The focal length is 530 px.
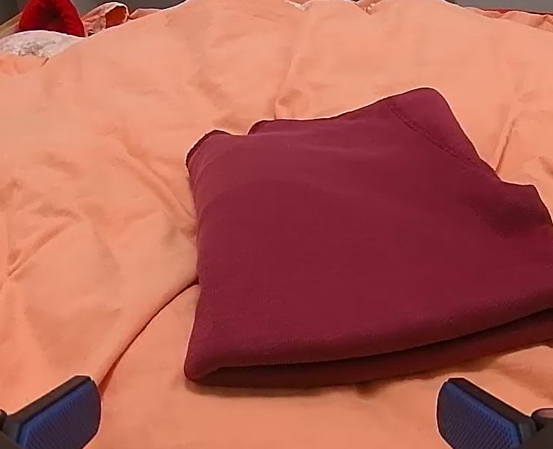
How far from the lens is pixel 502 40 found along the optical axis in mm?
618

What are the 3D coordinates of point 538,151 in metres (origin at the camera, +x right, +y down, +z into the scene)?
(0.230, -0.066, 0.425)

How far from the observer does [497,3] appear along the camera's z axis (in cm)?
168.3

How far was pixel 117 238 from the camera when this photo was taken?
0.365m

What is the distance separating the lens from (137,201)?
1.310 feet

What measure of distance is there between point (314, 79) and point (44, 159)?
0.290 meters

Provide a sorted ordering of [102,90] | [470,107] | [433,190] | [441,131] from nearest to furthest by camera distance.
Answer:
1. [433,190]
2. [441,131]
3. [470,107]
4. [102,90]

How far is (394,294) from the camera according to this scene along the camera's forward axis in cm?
24.2

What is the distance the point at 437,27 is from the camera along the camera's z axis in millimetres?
644

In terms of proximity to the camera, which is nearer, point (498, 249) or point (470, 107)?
point (498, 249)

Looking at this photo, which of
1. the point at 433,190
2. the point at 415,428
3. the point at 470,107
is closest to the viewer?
the point at 415,428

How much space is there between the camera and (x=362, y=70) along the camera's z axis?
56.4 centimetres

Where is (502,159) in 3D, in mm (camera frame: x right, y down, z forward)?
(190, -57, 419)

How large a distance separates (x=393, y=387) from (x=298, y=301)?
60 mm

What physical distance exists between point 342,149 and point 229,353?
18.9cm

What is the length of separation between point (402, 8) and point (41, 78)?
513 millimetres

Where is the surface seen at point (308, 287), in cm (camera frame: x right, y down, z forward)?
(1.5, 2.9, 24.8)

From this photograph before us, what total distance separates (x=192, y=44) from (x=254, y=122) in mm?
204

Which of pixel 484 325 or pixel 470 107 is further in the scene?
pixel 470 107

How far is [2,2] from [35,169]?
2134 mm

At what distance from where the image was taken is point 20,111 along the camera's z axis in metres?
0.549

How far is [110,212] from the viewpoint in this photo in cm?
38.4
